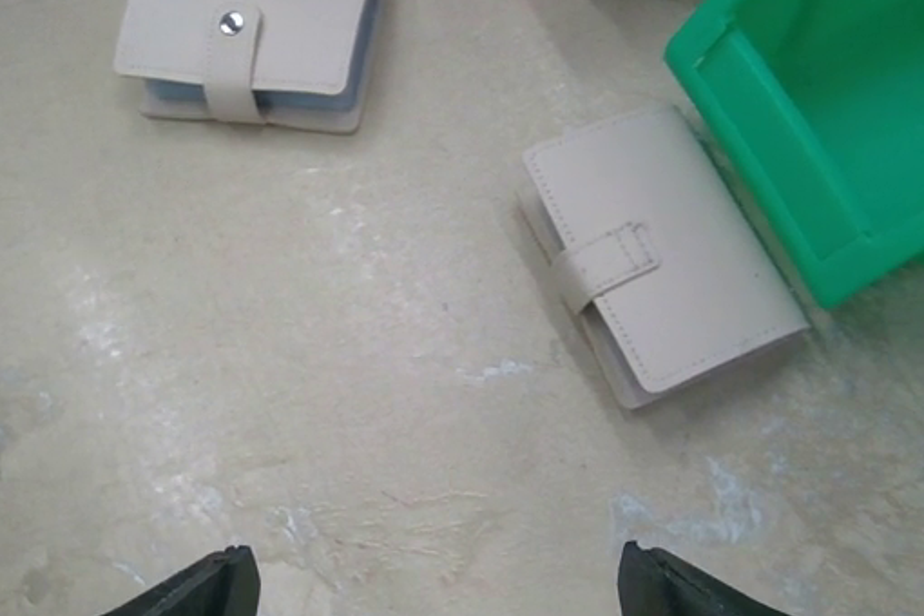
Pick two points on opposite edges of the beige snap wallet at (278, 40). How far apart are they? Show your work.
Real size ~ 10.8 cm
Opposite edges: (123, 27), (370, 49)
Apparent size = sqrt((370 - 123)**2 + (49 - 27)**2) = 248 px
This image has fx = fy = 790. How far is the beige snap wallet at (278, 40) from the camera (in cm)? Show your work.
Distance = focal length * real size / apparent size = 790 * 10.8 / 248 = 34.4 cm
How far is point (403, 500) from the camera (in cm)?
30.9
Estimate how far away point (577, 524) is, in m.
0.300
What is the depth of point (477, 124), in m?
0.341
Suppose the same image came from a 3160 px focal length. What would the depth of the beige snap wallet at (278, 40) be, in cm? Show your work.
Distance = focal length * real size / apparent size = 3160 * 10.8 / 248 = 137.6 cm
